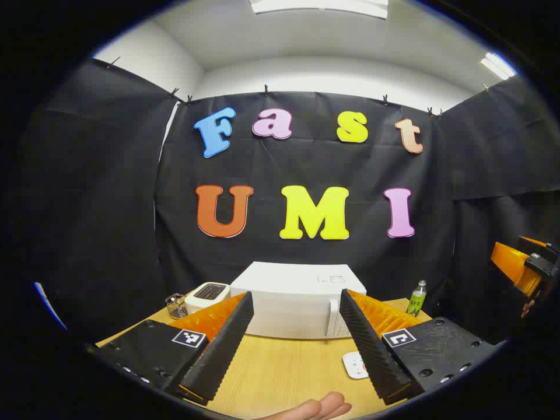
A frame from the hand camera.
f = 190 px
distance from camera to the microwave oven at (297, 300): 457 mm
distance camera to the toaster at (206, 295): 546 mm
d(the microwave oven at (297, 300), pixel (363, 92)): 1391 mm
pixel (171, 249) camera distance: 879 mm
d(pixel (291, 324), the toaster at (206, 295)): 303 mm
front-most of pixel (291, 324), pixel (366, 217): Pixel (291, 324)
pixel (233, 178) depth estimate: 922 mm
